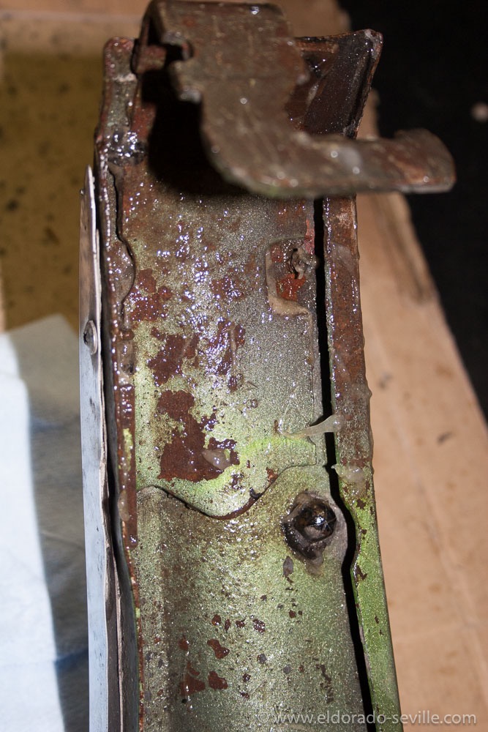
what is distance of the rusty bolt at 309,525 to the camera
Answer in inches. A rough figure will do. From the viewpoint of this photo, the rusty bolt at 309,525 is 10 in away.
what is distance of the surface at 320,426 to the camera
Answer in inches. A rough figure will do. From the viewpoint of this photo, the surface at 320,426 is 10 in away.
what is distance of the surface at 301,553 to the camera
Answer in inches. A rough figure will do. From the viewpoint of this photo, the surface at 301,553 is 11 in away.
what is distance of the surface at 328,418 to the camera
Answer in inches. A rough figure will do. From the viewpoint of this photo, the surface at 328,418 is 10 in away.
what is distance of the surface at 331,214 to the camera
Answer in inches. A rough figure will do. From the viewpoint of this photo, the surface at 331,214 is 10 in away.
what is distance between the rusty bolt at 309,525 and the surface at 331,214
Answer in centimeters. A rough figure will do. The distance from the rusty bolt at 309,525 to the surface at 331,214 is 8 cm.
